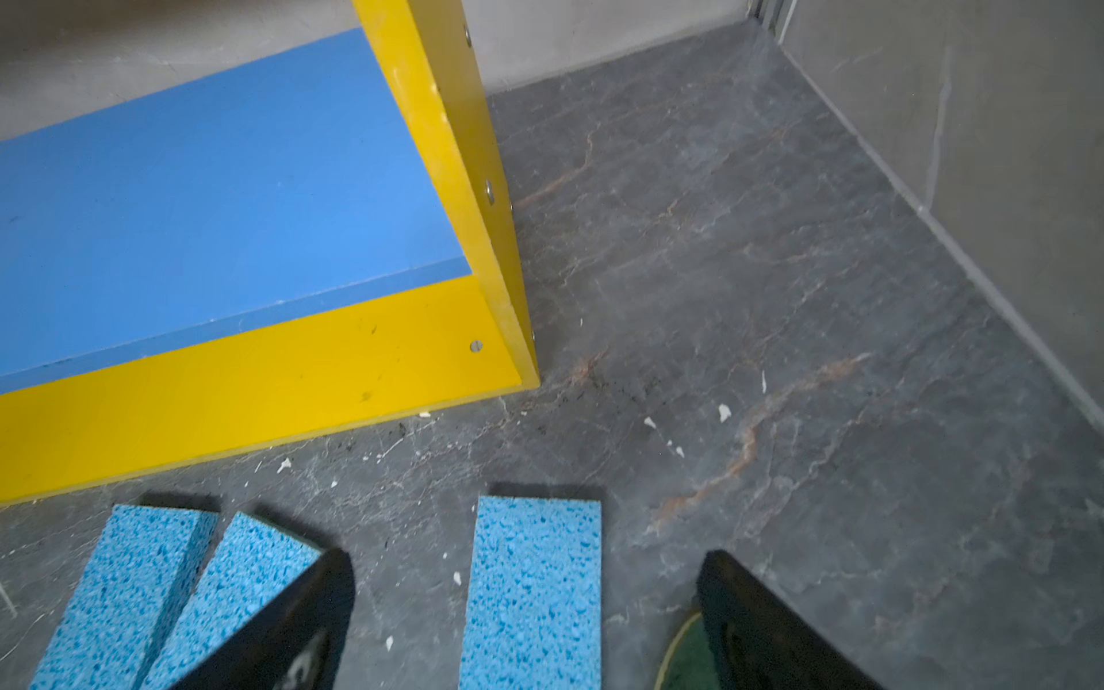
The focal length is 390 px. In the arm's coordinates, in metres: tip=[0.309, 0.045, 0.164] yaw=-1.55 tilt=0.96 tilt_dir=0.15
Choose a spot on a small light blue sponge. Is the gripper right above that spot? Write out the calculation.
Small light blue sponge: at (535, 590)
Going straight down, the gripper lands at: (569, 564)
Error right in the image ≈ -0.020 m
Error up in the image ≈ -0.013 m
Image right, in the arm's axes = (cos(yaw), sin(yaw)) = (cos(-1.55), sin(-1.55)) = (0.021, -1.000)
Image up, in the arm's axes = (-sin(yaw), cos(yaw)) = (1.000, 0.021)
Move = error right × image right + error up × image up = -0.020 × (0.021, -1.000) + (-0.013) × (1.000, 0.021) = (-0.013, 0.020) m
Goal = tip + move = (0.309, 0.045) + (-0.013, 0.020) = (0.296, 0.065) m
Length of the move = √((-0.013)² + 0.020²) = 0.024 m
Lined up (within 0.02 m)? 0.024 ≥ 0.02, so no
